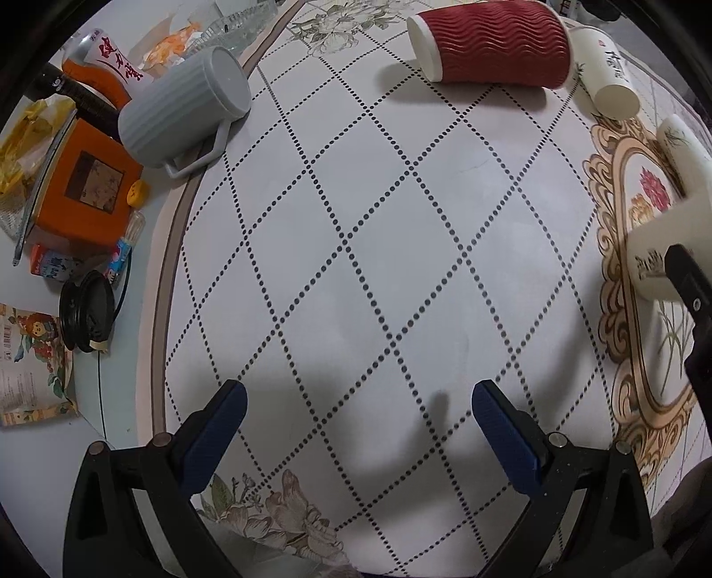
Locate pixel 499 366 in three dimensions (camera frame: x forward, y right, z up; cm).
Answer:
(13.1, 7.7, -3.5)

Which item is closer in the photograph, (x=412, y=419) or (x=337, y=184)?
(x=412, y=419)

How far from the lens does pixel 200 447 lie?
67mm

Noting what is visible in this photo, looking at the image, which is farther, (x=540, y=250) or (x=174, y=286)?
(x=174, y=286)

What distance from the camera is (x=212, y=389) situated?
0.527ft

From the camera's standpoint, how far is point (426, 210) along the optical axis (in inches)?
5.83

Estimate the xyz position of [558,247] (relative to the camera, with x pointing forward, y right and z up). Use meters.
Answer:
(0.131, 0.121, 0.033)

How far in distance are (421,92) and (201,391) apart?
27.1 centimetres

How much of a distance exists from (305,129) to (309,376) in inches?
6.76

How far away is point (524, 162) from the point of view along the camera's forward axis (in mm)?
139

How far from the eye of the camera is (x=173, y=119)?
138mm

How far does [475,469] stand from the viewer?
0.410ft

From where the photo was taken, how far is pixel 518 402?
0.412 feet

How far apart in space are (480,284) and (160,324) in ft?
0.749

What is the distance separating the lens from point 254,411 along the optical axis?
0.502 feet

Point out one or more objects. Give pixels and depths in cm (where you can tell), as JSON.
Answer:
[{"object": "black lid", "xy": [87, 311]}, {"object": "orange box", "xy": [84, 190]}, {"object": "red ribbed cup", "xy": [489, 45]}, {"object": "grey mug", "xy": [182, 116], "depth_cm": 13.9}]

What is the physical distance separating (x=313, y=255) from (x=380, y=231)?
41 millimetres

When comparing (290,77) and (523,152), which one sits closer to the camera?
(523,152)
